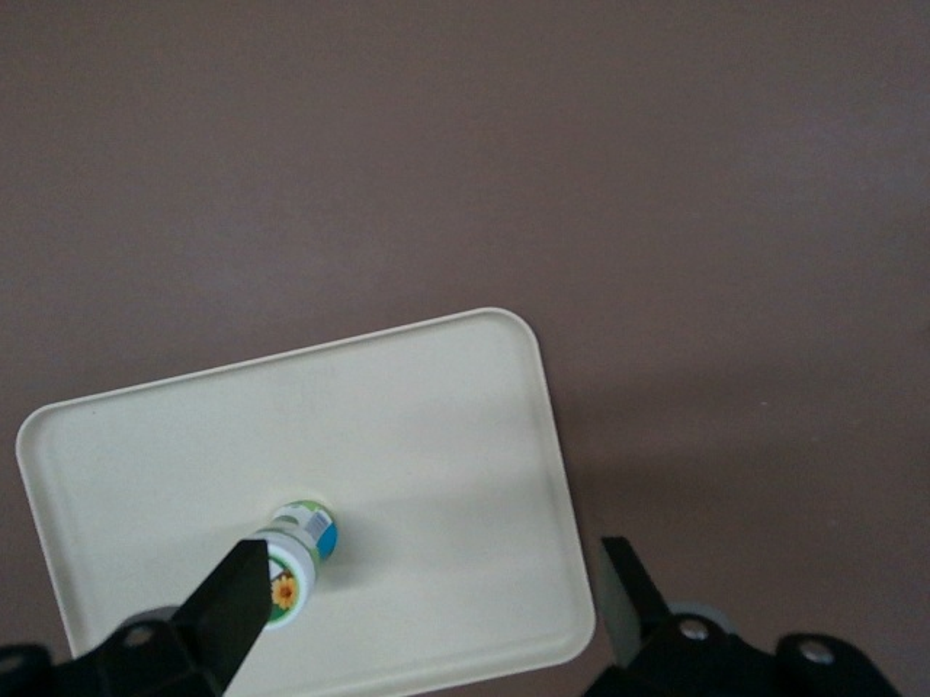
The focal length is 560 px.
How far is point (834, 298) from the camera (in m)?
0.399
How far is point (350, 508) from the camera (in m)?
0.409
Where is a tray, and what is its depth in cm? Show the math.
Location: (422, 436)
Opposite edges: (56, 589), (565, 476)
Size in pixels = sqrt((565 - 56)**2 + (589 - 476)**2) = 521 px
Actual size ~ 38.3 cm
Distance = focal length * actual size / size in pixels = 560 * 38.3 / 521 = 41.2 cm
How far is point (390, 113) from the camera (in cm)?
39.2
